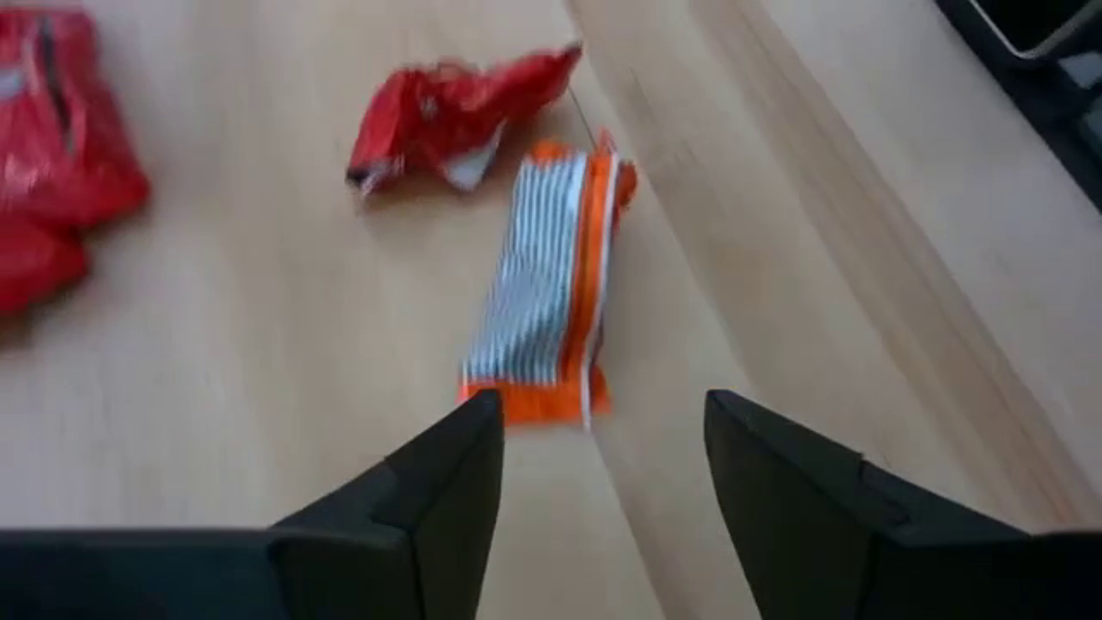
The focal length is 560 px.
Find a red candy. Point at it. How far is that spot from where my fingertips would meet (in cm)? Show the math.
Where the fingertips would meet: pixel (607, 413), depth ~ 11.0 cm
Red candy: pixel (445, 109), depth ~ 15.8 cm
Ahead = object depth - fingertip depth = 15.8 - 11.0 = 4.8 cm
Right of the fingertips ~ -4.2 cm
Down from the fingertips ~ -7.8 cm
Straight-line distance = sqrt(ahead**2 + right**2 + down**2) = sqrt(4.8**2 + (-4.2)**2 + (-7.8)**2) = 10.1 cm
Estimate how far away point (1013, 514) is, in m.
0.15
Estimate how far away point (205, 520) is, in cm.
13.3
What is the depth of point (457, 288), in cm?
15.9
